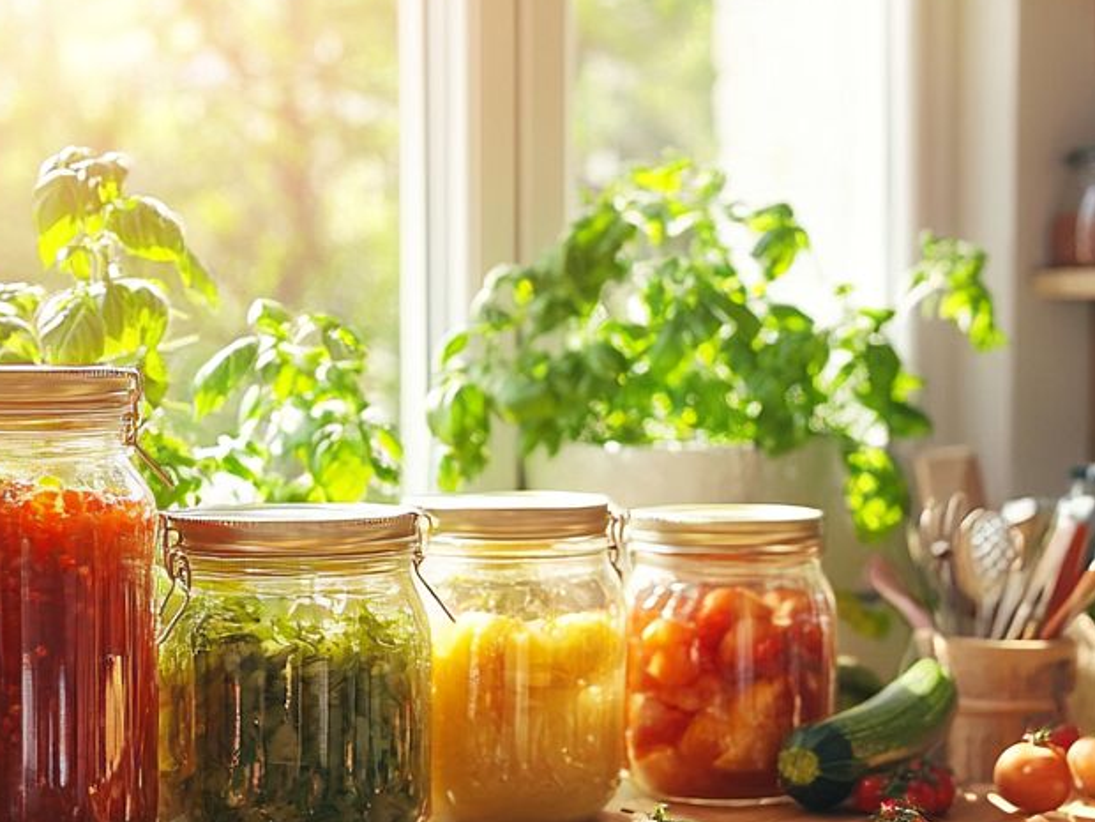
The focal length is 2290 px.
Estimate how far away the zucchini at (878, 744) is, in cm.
145.0
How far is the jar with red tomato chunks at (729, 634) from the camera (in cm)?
150.0
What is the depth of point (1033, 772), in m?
1.435
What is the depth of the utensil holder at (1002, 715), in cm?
158.5
